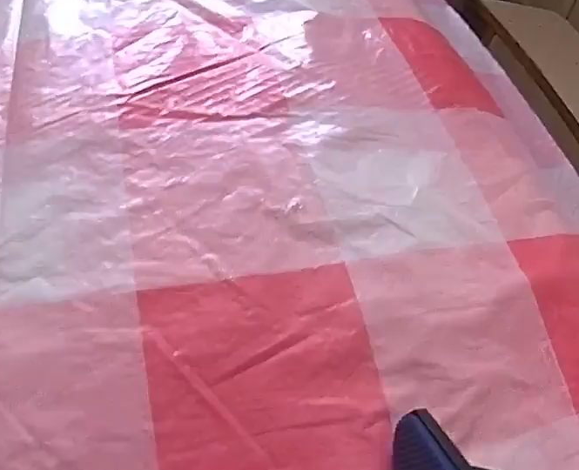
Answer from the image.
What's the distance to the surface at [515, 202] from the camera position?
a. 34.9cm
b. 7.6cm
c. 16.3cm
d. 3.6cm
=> c
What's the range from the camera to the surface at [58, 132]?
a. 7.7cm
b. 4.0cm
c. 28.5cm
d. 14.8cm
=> d
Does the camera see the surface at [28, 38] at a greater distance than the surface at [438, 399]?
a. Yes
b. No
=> a
